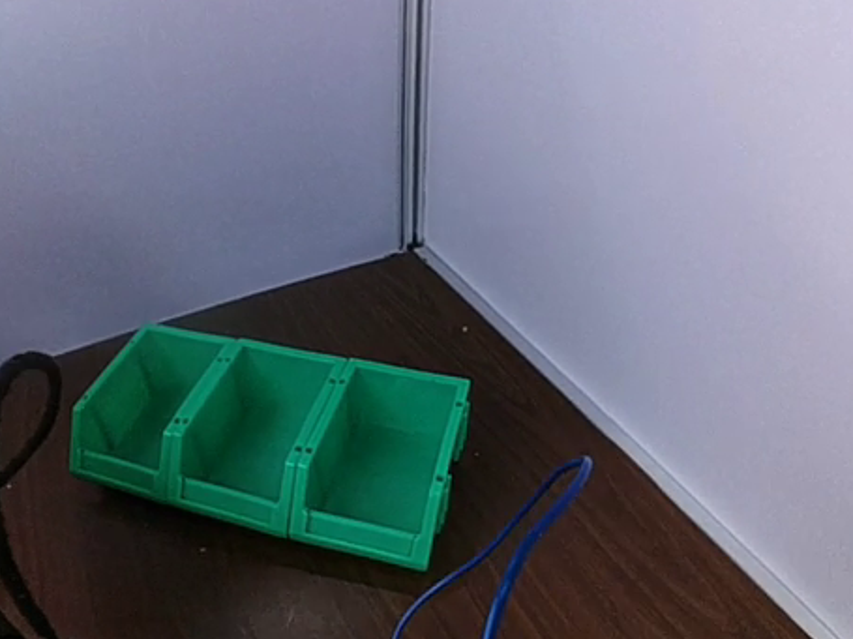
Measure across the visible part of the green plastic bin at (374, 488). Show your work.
Real size ≈ 12.1 cm
Edges: (310, 443), (450, 476)
Size in pixels = √((450 - 310)² + (476 - 443)²) = 144 px
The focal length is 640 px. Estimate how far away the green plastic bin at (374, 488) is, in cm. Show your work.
Distance = focal length × real size / size in pixels = 640 × 12.1 / 144 = 53.8 cm
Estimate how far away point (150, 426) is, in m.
0.617
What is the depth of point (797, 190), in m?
0.423
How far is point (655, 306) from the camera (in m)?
0.592
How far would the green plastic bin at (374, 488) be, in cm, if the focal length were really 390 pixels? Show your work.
Distance = focal length × real size / size in pixels = 390 × 12.1 / 144 = 32.8 cm
